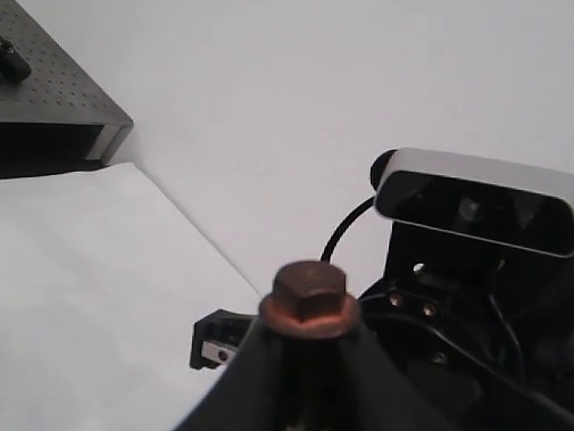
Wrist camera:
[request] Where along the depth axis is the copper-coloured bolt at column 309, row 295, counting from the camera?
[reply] Roughly 0.098 m from the viewpoint.
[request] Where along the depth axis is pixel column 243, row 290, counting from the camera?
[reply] Roughly 0.824 m from the viewpoint.
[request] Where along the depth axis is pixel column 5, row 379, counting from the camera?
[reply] Roughly 0.481 m from the viewpoint.
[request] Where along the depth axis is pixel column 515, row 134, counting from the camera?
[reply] Roughly 0.674 m from the viewpoint.
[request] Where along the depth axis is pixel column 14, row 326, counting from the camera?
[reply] Roughly 0.525 m from the viewpoint.
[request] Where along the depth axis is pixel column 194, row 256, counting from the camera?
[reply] Roughly 0.809 m from the viewpoint.
